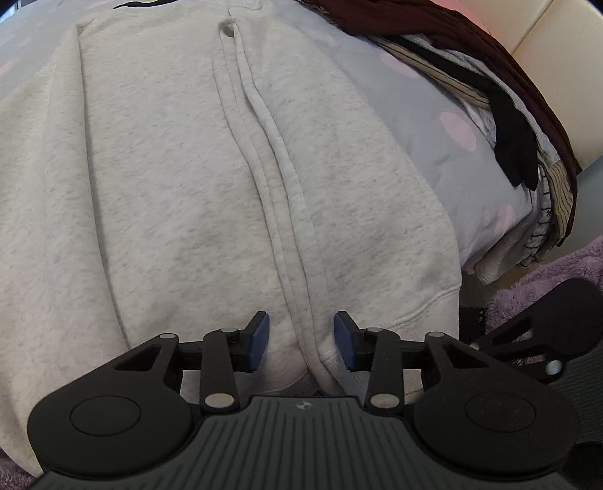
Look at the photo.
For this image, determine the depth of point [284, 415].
About 58 mm
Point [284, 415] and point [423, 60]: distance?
About 448 mm
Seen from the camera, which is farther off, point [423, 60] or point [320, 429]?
Point [423, 60]
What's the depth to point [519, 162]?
About 278 mm
